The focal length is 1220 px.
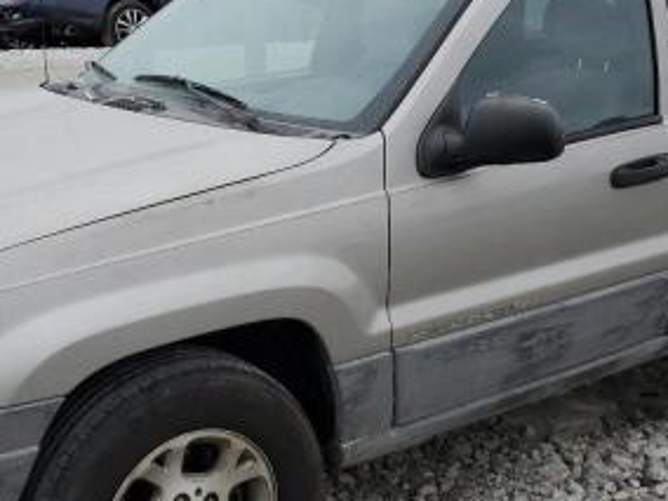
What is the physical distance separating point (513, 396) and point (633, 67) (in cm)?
110

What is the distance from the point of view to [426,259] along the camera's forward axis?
3258 mm

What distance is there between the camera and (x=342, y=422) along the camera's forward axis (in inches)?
127

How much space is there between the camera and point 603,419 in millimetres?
4615

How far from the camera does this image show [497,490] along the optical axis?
159 inches

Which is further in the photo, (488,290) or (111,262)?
(488,290)

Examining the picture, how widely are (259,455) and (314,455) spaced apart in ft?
0.54

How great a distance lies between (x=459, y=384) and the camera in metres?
3.44

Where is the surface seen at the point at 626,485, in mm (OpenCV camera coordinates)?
(992, 797, 4096)

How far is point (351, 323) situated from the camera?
3137 millimetres

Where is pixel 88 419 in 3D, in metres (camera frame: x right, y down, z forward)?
(-0.54, 0.37, 2.70)

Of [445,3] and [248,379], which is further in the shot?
[445,3]

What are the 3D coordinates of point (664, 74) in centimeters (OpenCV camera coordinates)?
(104, -56, 385)

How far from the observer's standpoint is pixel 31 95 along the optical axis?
3936mm

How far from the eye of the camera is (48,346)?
2631mm

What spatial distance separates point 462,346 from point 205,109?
990 millimetres

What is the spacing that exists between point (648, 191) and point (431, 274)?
897 mm

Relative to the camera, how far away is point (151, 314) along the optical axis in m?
2.76

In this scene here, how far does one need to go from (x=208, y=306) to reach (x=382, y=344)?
565 millimetres

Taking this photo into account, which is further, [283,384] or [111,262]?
[283,384]

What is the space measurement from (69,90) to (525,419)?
205cm
